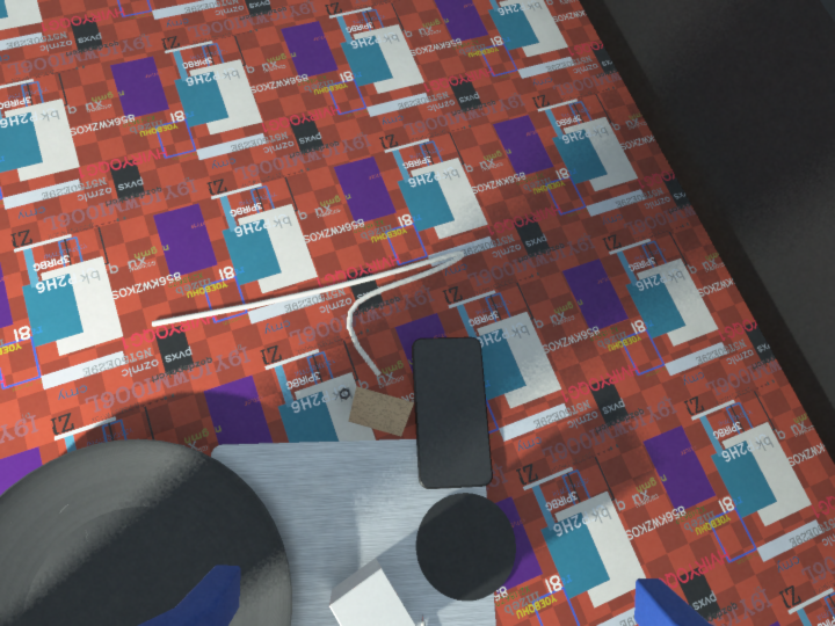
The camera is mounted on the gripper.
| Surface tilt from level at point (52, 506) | 21 deg |
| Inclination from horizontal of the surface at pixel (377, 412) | 68 deg |
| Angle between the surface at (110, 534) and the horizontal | 0 deg |
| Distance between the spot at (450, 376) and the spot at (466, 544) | 15.6 cm |
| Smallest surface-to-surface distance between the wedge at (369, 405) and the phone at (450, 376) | 0.7 cm |
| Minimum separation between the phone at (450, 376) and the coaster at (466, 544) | 0.5 cm |
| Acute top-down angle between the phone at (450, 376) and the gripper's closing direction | 85 deg |
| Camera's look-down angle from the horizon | 71 deg |
